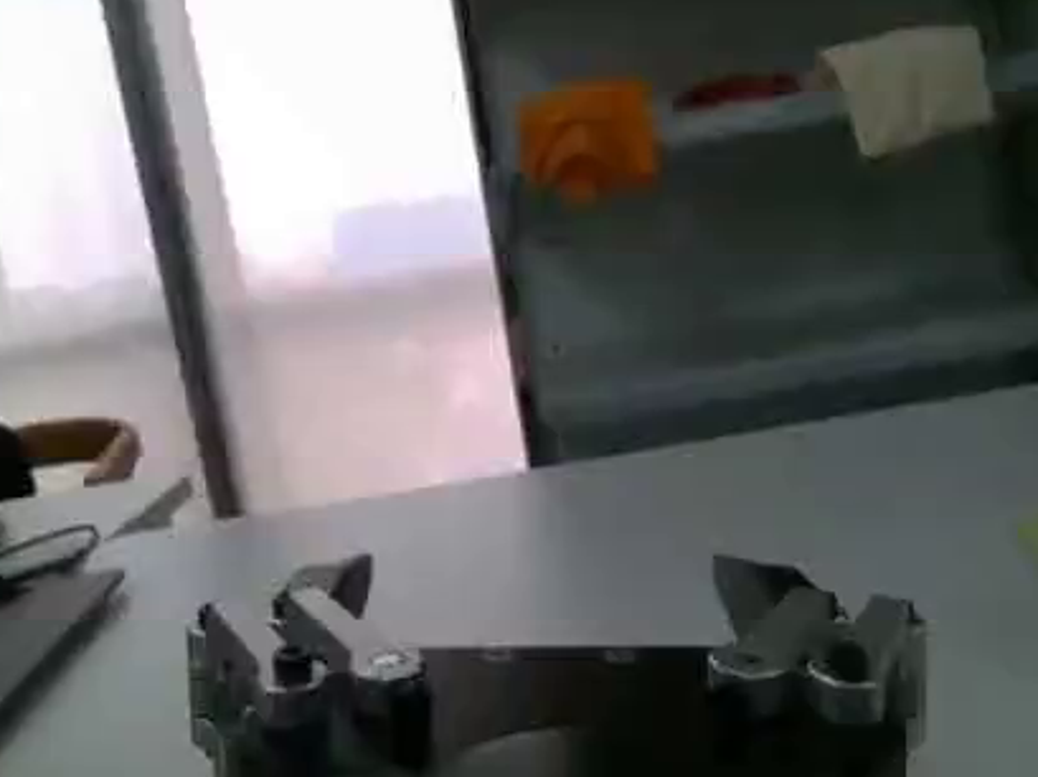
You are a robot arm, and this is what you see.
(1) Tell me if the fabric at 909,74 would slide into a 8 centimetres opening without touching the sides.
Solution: No.
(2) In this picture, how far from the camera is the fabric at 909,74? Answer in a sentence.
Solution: It's about 113.4 centimetres away.
